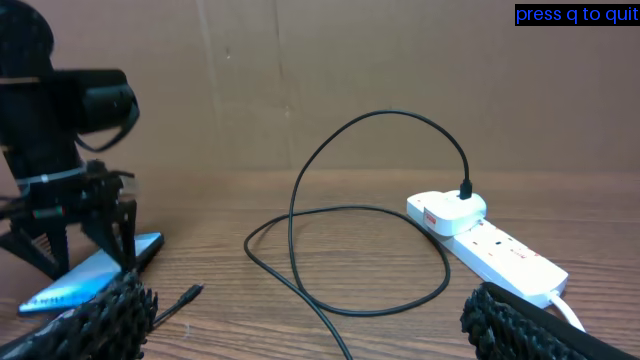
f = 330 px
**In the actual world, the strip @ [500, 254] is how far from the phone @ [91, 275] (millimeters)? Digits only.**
450

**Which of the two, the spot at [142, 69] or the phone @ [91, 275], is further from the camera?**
spot at [142, 69]

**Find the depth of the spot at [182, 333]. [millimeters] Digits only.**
313

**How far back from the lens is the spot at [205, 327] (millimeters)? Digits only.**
319

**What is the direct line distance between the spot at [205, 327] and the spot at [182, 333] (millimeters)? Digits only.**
22

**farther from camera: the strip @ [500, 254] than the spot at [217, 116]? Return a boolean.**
false

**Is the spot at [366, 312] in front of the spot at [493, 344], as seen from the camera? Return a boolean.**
false

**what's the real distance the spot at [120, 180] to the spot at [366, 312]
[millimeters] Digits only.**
296

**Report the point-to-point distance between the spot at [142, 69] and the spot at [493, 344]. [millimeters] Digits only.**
718

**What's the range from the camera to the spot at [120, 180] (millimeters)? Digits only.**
352

